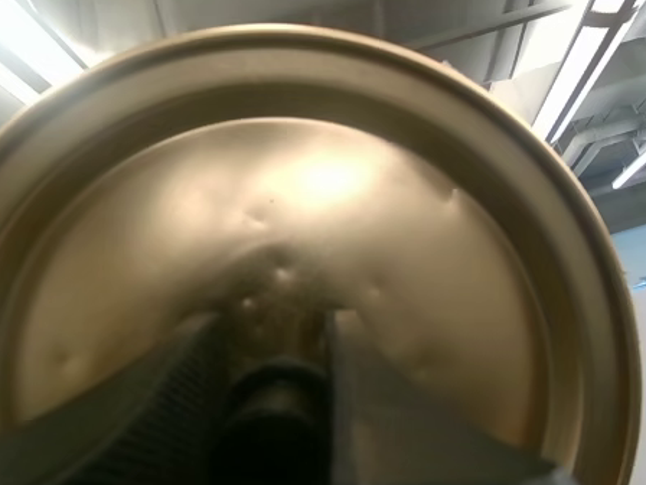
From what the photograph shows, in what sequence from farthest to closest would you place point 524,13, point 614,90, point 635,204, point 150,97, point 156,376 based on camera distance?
point 635,204
point 614,90
point 524,13
point 150,97
point 156,376

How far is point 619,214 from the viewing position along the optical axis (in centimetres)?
464.6

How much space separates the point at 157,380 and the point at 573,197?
0.324ft

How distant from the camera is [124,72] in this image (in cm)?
12.6

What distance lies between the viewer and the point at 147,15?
2114mm

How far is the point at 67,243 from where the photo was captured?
0.14 m

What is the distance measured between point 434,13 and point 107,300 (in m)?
2.44

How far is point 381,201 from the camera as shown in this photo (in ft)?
0.45

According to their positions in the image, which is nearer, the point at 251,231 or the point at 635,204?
the point at 251,231

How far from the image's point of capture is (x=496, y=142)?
0.13 m

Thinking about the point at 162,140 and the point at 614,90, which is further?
the point at 614,90

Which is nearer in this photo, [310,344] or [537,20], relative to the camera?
[310,344]

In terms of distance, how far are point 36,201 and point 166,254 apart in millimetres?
31

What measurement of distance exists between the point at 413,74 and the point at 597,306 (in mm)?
71

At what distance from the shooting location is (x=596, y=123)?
4.07 metres

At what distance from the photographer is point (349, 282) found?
13.7cm

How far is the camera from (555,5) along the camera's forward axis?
7.632ft

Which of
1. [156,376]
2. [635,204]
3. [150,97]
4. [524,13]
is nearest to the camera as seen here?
[156,376]

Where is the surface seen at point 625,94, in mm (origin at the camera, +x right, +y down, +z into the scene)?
(2072, -1012, 3701)

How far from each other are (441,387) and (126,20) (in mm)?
2309

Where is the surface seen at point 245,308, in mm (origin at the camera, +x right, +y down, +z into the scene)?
(-18, 15, 135)

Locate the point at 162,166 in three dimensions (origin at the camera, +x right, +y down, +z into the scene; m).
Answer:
(-0.038, -0.018, 0.134)
